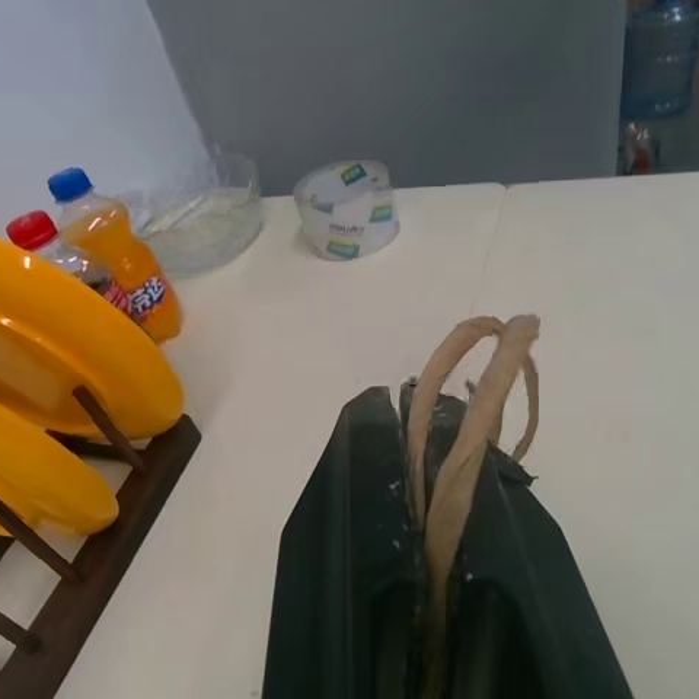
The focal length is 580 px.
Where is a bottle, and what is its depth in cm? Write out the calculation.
Position in the image: (92, 222)
Edge pixels: (53, 175), (181, 320)
Span in the image = sqrt((181 - 53)^2 + (320 - 175)^2) = 193 px
Real span: about 15.5 cm
Distance = focal length * real span / span in the image = 580 * 15.5 / 193 = 46.6 cm
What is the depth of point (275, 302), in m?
0.512
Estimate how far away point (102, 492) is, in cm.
28.7
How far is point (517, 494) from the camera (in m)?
0.066
